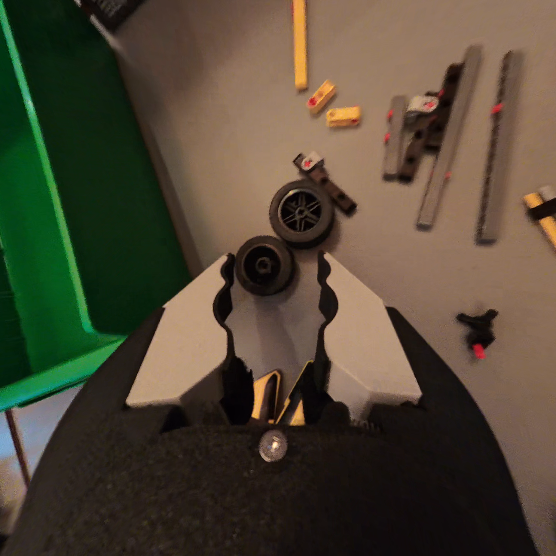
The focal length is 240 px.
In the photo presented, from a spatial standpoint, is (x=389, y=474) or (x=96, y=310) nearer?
(x=389, y=474)

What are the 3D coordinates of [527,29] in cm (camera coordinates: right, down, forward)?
(15.6, -15.6, 15.1)

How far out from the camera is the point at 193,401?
6.4 centimetres

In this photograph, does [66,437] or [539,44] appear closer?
[66,437]

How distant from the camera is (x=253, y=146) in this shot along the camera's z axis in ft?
0.625

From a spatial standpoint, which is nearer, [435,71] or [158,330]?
[158,330]

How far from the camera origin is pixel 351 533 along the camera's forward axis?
0.129 ft

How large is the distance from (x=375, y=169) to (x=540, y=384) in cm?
16.6

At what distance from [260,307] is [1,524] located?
1.094ft

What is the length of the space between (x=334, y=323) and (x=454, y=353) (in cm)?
12.0

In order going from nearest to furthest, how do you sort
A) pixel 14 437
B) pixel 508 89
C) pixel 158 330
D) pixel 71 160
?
pixel 158 330 < pixel 71 160 < pixel 508 89 < pixel 14 437

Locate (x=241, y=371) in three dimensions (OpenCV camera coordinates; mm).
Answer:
(-28, 71, 183)

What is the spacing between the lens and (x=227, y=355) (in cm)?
7.3

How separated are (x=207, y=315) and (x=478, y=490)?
0.268 ft

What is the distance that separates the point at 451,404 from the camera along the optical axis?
61 millimetres

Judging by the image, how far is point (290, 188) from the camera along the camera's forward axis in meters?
0.158

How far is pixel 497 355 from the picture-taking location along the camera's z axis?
14.8 centimetres

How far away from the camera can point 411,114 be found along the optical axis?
0.156 m

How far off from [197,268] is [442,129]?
0.197 m

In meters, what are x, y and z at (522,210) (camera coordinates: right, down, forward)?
(0.150, -0.042, 0.149)

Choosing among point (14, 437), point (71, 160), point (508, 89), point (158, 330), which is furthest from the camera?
point (14, 437)

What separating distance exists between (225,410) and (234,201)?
0.519 feet

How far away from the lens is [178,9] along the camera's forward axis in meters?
0.211
